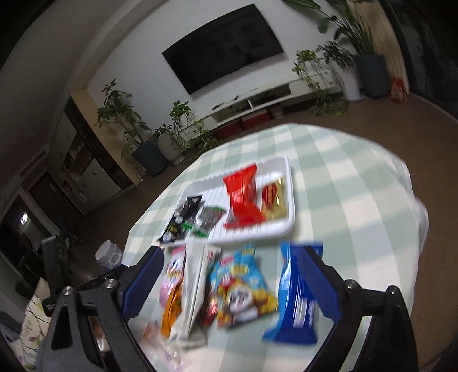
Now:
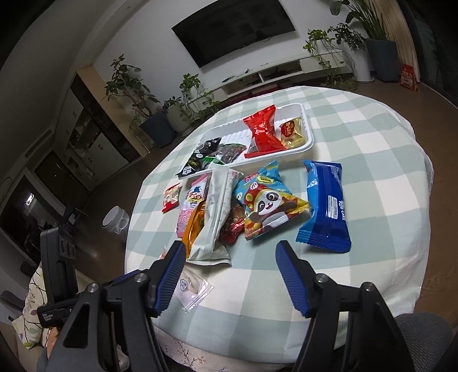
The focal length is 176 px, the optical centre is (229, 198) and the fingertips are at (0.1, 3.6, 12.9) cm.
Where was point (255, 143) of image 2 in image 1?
[233, 213]
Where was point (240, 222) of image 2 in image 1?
[215, 307]
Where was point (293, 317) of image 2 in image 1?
out of view
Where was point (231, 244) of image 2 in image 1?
[208, 325]
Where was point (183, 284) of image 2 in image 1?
[167, 355]
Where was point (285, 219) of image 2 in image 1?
[254, 316]
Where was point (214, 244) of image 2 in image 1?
[189, 333]
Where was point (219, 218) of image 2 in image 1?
[193, 309]
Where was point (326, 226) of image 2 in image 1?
[290, 331]
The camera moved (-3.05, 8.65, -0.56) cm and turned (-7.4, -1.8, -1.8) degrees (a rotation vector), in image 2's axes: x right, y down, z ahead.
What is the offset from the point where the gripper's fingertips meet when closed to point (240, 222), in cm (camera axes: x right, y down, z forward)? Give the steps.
Same point in image 1: (215, 307)
Lens distortion: too large to triangulate
Estimated depth ≈ 22.2 cm
Right of the camera = (x − centre x) × depth ÷ focal length = (240 − 229) × 22.2 ÷ 176 = 1.4 cm
Down from the camera = (y − centre y) × depth ÷ focal length = (222 − 198) × 22.2 ÷ 176 = 3.0 cm
From the fingertips = (right, down, depth) − fingertips = (1.4, 3.0, 22.2) − (0.1, 3.6, 12.9) = (1.3, -0.6, 9.3) cm
Between the fingers? no
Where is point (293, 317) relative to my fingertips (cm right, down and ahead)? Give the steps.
Same point in image 1: out of view, so can't triangulate
Estimated depth ≈ 12.4 cm
Right of the camera ≈ 5.7 cm
Down from the camera ≈ 10.7 cm
From the fingertips = (right, down, depth) − fingertips = (5.7, 10.7, 12.4) − (0.1, 3.6, 12.9) = (5.6, 7.1, -0.5) cm
Between the fingers? no
